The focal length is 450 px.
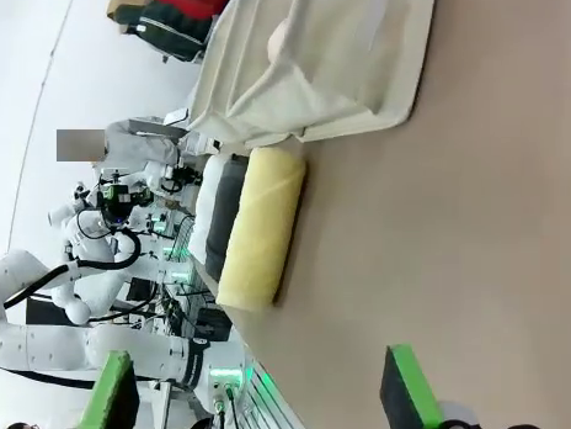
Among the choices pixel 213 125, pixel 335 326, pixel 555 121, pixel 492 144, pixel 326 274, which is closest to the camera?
pixel 555 121

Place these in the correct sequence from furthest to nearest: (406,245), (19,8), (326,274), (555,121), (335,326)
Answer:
1. (19,8)
2. (326,274)
3. (335,326)
4. (406,245)
5. (555,121)

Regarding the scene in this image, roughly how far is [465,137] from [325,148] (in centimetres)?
25.9

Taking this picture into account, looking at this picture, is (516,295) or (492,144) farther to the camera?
(492,144)

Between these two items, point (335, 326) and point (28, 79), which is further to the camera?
point (28, 79)

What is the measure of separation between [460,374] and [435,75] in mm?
248

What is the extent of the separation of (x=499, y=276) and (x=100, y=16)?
4940 mm

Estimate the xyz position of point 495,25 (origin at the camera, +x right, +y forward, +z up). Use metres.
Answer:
(0.163, 0.301, 0.148)

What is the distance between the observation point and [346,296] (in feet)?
1.414

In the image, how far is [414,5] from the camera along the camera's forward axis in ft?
1.258

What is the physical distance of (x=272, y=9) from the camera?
24.06 inches

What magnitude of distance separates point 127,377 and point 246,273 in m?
0.434

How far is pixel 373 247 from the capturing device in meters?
0.406

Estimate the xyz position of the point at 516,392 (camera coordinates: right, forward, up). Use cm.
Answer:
(13.5, 22.0, -10.0)

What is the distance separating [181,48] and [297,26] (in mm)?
4256

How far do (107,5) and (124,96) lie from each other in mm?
1056

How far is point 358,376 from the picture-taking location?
376mm

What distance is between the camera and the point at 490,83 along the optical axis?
0.983ft

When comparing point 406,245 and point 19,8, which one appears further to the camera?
point 19,8

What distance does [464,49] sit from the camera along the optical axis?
1.095ft

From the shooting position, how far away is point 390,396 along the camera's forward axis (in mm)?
134

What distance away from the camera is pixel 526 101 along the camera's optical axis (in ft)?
0.862

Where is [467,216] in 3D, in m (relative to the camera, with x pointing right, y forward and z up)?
(0.128, 0.299, 0.000)
